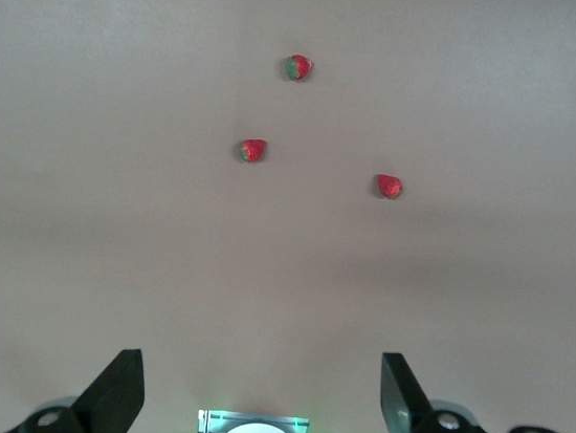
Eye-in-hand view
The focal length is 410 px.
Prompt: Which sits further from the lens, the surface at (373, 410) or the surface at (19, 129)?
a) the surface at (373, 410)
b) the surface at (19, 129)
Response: a

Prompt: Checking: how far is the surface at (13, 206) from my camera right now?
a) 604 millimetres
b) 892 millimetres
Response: a

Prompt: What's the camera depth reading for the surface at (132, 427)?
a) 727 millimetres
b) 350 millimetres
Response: a

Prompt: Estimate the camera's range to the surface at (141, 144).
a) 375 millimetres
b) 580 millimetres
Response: b

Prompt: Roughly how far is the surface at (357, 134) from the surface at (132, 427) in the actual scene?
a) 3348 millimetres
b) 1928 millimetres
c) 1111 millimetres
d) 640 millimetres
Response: d

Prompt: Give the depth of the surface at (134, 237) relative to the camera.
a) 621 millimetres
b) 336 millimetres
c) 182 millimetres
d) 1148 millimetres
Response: a

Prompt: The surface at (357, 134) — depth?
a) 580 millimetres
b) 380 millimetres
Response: a

